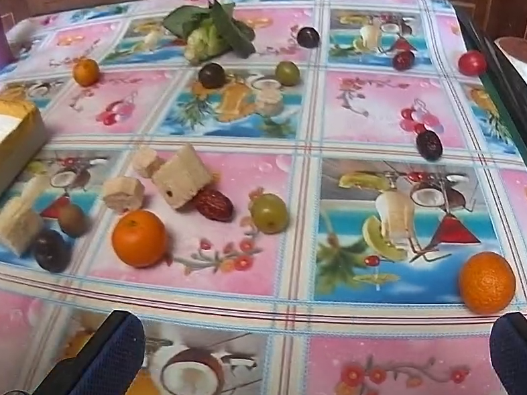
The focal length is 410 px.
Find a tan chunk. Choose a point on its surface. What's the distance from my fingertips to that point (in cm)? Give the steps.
Where the fingertips would meet: pixel (318, 307), depth ≈ 12.9 cm
Tan chunk: pixel (182, 174), depth ≈ 25.8 cm
Forward = object depth - fingertip depth = 25.8 - 12.9 = 12.9 cm
Right of the fingertips ≈ -8.7 cm
Down from the fingertips ≈ -4.9 cm
Distance = √(forward² + right² + down²) = √(12.9² + (-8.7)² + (-4.9)²) = 16.3 cm
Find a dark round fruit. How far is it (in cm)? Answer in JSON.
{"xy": [51, 253], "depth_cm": 22.4}
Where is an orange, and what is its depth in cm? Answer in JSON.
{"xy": [487, 280], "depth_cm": 20.4}
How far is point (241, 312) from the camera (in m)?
0.22
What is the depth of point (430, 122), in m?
0.36
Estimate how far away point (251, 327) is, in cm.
21.4
